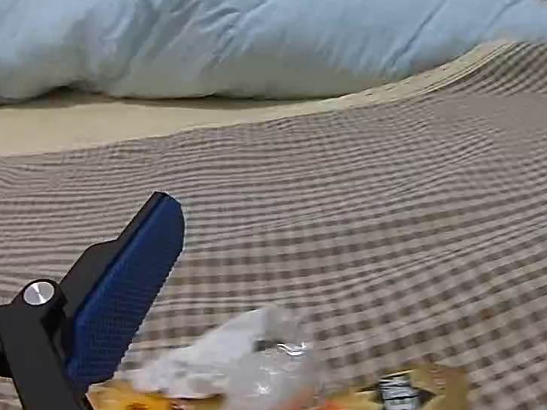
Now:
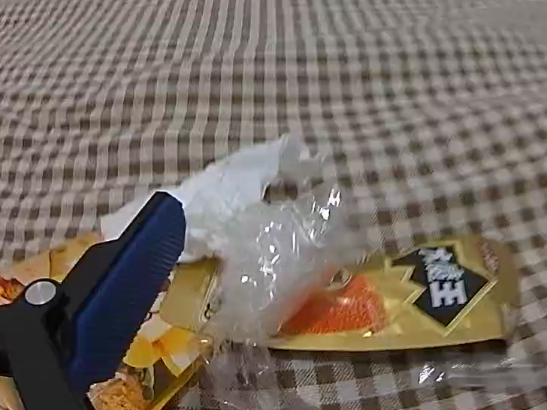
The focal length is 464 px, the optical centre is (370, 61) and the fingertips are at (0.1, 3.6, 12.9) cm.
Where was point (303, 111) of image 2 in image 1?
[285, 284]
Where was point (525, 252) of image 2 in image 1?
[473, 372]
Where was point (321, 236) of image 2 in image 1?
[304, 370]
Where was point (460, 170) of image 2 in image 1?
[417, 316]
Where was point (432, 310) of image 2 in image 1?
out of view
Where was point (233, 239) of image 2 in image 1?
[232, 378]
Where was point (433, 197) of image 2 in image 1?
[394, 339]
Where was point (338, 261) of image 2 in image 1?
[315, 391]
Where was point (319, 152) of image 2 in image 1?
[300, 314]
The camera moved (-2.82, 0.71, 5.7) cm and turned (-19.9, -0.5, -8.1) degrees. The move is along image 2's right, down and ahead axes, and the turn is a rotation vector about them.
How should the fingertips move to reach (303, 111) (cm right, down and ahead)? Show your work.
Match in image 1: (285, 284)
Lens distortion: too large to triangulate
Estimated depth ≈ 24.5 cm
Right of the camera = (x − centre x) × depth ÷ focal length = (303 − 370) × 24.5 ÷ 464 = -3.5 cm
Down from the camera = (y − centre y) × depth ÷ focal length = (111 − 61) × 24.5 ÷ 464 = 2.6 cm
From the fingertips = (right, down, depth) − fingertips = (-3.5, 2.6, 24.5) − (0.1, 3.6, 12.9) = (-3.6, -1.0, 11.6) cm
Would the fingertips close on that exact spot? no
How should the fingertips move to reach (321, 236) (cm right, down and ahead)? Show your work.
Match in image 1: (304, 370)
Lens distortion: too large to triangulate
Estimated depth ≈ 14.6 cm
Right of the camera ≈ -1.6 cm
Down from the camera ≈ 5.8 cm
From the fingertips = (right, down, depth) − fingertips = (-1.6, 5.8, 14.6) − (0.1, 3.6, 12.9) = (-1.7, 2.2, 1.7) cm
Would the fingertips close on that exact spot? no
